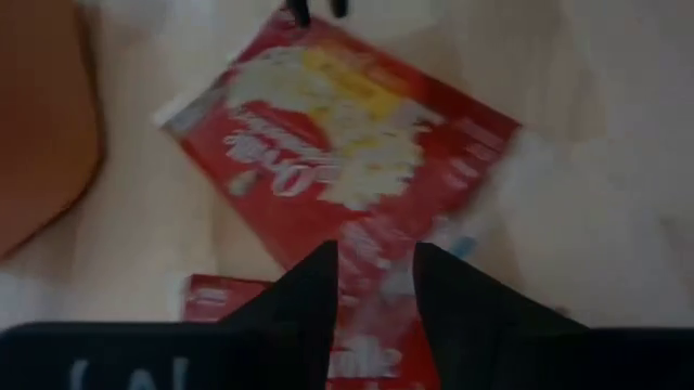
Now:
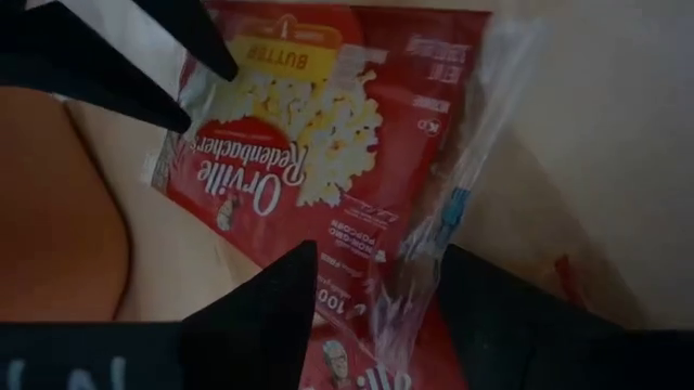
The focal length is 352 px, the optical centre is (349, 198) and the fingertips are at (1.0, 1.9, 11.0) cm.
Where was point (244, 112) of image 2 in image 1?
[298, 107]
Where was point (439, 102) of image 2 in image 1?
[470, 169]
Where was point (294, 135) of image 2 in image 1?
[338, 144]
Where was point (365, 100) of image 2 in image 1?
[414, 144]
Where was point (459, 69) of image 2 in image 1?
[492, 153]
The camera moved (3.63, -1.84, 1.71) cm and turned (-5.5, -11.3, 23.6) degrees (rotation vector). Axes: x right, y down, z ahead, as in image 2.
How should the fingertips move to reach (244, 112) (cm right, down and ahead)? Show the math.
Same point in image 1: (298, 107)
Lens distortion: small
With the camera's turn undone = (298, 107) rotated by (5.5, 11.3, -23.6) degrees = (326, 87)
Parallax in x = 326 - 244 = 82 px
Pixels from centre = 326 - 349 = -23 px
Depth = (focal length * move right - pixels from centre * move ahead) / parallax = (352 * 3.63 - (-23) * 1.71) / 82 = (1277.76 - (-39.33)) / 82 = 1317.09 / 82 = 16.1 cm
Right of the camera = (x - centre x) * depth / focal length = (244 - 349) * 16.1 / 352 = -4.8 cm
Down from the camera = (y - centre y) * depth / focal length = (112 - 198) * 16.1 / 352 = -3.9 cm
From the fingertips = (right, down, depth) - fingertips = (-4.8, -3.9, 16.1) - (1.0, 1.9, 11.0) = (-5.8, -5.8, 5.1) cm
Is that point where the fingertips would close? no
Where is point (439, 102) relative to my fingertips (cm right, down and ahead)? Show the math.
Same point in image 1: (470, 169)
Lens distortion: small
With the camera's turn undone = (470, 169) rotated by (5.5, 11.3, -23.6) degrees = (523, 65)
Parallax in x = 523 - 439 = 84 px
Pixels from centre = 523 - 349 = 174 px
Depth = (focal length * move right - pixels from centre * move ahead) / parallax = (352 * 3.63 - 174 * 1.71) / 84 = (1277.76 - 297.54) / 84 = 980.22 / 84 = 11.7 cm
Right of the camera = (x - centre x) * depth / focal length = (439 - 349) * 11.7 / 352 = 3.0 cm
Down from the camera = (y - centre y) * depth / focal length = (102 - 198) * 11.7 / 352 = -3.2 cm
From the fingertips = (right, down, depth) - fingertips = (3.0, -3.2, 11.7) - (1.0, 1.9, 11.0) = (2.0, -5.1, 0.7) cm
Is that point where the fingertips would close? no
